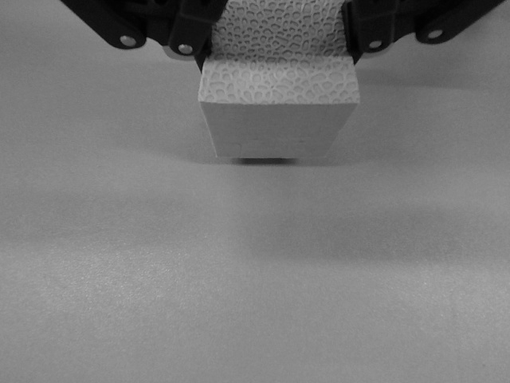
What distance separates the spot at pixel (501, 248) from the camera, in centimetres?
18.1 cm
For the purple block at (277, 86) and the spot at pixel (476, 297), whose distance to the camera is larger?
The spot at pixel (476, 297)
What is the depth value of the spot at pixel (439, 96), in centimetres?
20.1 cm
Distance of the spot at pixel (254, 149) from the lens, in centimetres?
16.0 cm
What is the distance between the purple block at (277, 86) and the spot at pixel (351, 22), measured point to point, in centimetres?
3.6 cm
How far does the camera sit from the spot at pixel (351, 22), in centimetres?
11.6 cm
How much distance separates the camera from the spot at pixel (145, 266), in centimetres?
17.7 cm
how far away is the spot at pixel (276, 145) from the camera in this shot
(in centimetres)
15.4 cm
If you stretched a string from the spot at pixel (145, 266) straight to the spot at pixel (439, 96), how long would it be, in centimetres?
21.3 cm
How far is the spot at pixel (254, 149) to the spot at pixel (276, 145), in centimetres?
1.2 cm
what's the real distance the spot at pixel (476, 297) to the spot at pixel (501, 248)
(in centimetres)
3.3 cm
